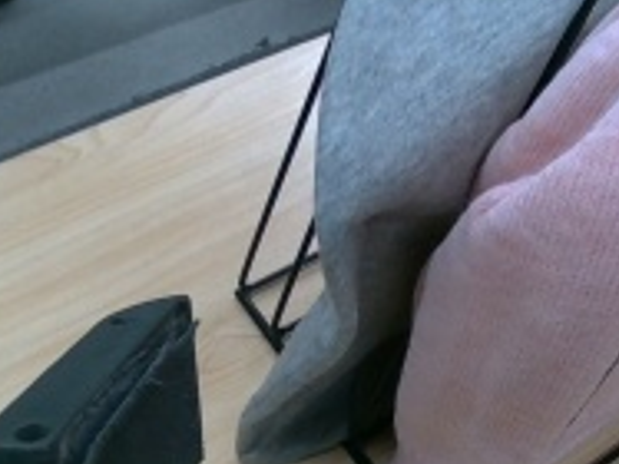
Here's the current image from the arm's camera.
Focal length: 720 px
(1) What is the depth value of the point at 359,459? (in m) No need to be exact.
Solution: 0.27 m
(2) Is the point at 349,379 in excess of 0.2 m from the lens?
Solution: Yes
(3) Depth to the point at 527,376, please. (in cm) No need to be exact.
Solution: 16 cm
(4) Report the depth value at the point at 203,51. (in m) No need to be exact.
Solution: 1.54 m
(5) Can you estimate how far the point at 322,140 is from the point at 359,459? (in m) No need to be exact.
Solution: 0.15 m
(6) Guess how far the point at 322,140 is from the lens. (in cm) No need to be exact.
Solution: 17 cm
